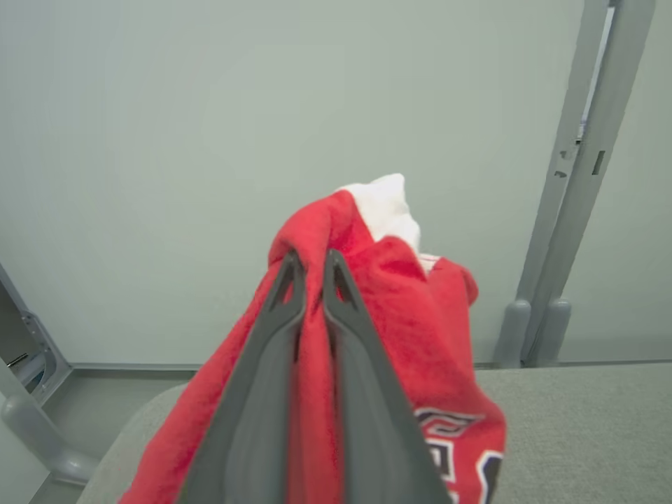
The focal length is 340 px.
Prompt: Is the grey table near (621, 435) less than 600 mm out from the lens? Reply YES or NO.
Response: YES

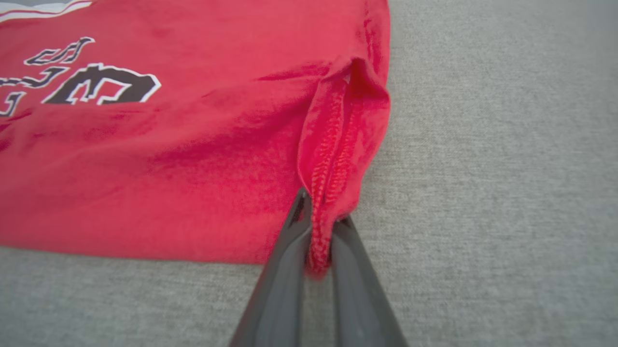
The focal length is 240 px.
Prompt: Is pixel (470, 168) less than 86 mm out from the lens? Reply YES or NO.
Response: NO

